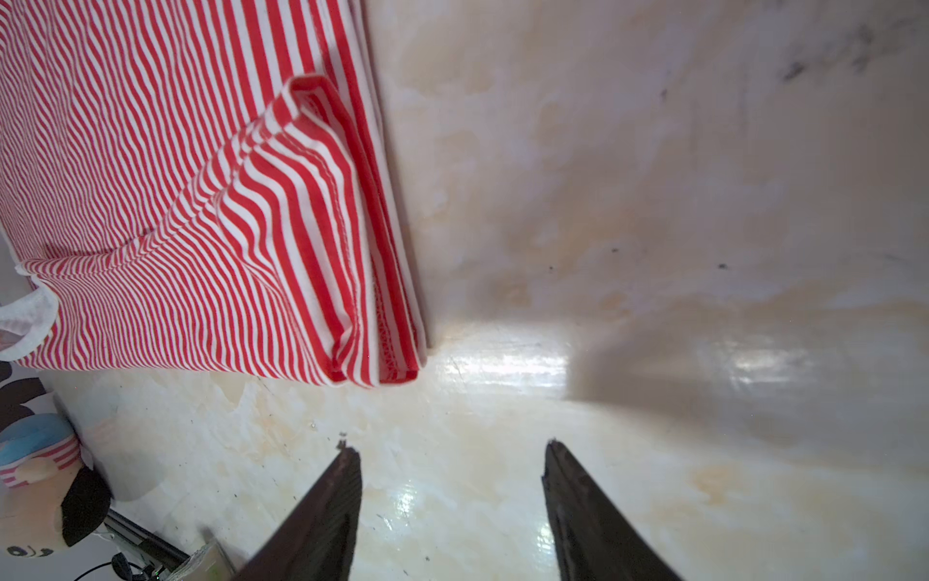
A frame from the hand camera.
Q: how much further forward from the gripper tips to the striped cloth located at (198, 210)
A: 4.2 inches
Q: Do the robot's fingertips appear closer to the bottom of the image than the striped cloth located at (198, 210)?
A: Yes
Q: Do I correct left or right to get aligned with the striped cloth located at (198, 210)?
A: Left
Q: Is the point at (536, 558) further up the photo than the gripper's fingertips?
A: No
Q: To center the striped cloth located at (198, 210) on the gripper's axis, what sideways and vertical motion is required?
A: Left by 5.2 inches, up by 1.6 inches
